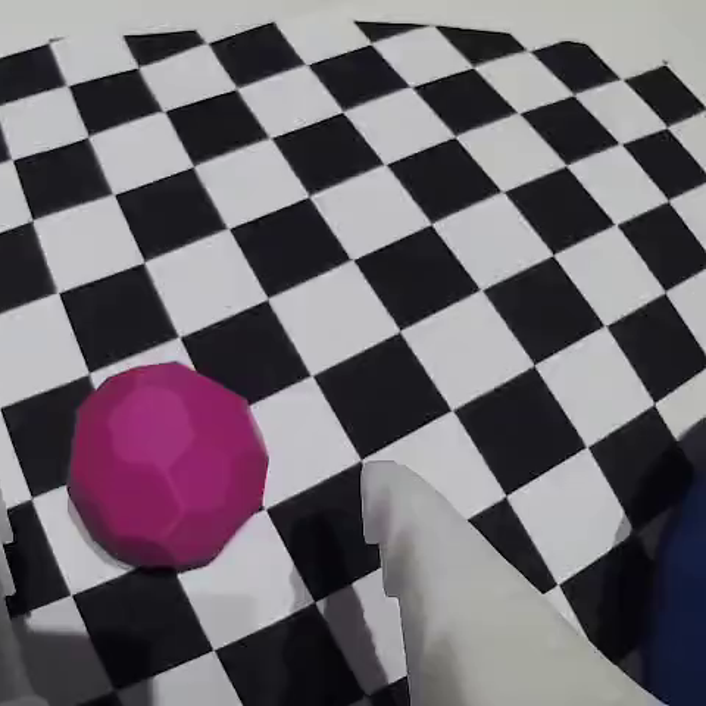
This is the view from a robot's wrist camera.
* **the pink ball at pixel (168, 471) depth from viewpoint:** 118mm
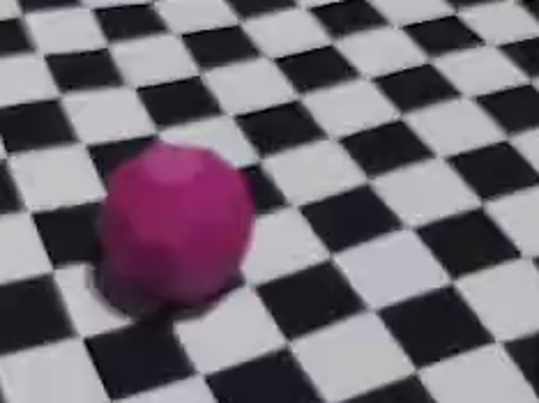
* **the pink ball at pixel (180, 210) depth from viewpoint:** 258mm
